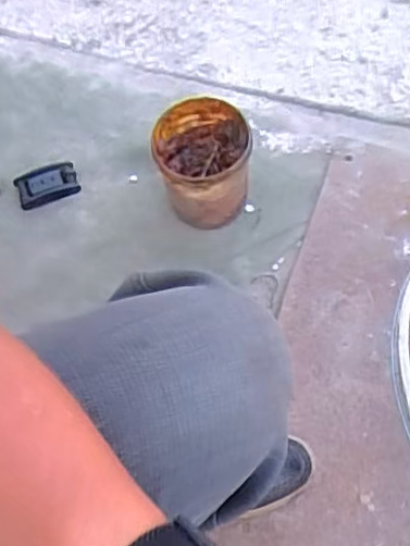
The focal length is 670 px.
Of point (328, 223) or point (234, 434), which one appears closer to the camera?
point (234, 434)

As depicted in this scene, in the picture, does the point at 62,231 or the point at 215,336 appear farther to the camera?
the point at 62,231

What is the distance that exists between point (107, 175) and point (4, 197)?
0.15 m

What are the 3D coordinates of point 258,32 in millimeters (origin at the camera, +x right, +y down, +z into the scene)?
(85, -378, 1122)

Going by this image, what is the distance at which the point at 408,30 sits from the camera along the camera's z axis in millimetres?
1055

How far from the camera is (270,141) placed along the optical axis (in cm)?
100.4

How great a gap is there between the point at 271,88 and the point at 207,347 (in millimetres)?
802

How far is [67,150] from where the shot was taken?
104.5 cm

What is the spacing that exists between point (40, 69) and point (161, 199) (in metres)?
0.33

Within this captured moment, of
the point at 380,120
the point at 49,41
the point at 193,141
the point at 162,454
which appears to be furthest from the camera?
the point at 49,41

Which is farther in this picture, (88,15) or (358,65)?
(88,15)

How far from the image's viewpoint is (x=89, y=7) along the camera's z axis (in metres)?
1.17

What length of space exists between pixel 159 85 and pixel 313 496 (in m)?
0.67

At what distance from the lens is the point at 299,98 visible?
3.434ft

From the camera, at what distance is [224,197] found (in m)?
0.88

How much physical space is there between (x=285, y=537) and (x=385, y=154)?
1.777 feet

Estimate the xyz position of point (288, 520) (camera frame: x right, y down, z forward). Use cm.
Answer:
(10.0, 29.3, 76.7)

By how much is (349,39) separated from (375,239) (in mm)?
345

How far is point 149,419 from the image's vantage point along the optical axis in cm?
32.5

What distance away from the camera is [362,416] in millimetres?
815

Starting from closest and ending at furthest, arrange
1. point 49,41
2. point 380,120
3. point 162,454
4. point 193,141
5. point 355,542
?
point 162,454 < point 355,542 < point 193,141 < point 380,120 < point 49,41

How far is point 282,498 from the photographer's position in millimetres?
752

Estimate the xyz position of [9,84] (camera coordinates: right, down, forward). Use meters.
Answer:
(-0.306, -0.291, 1.103)
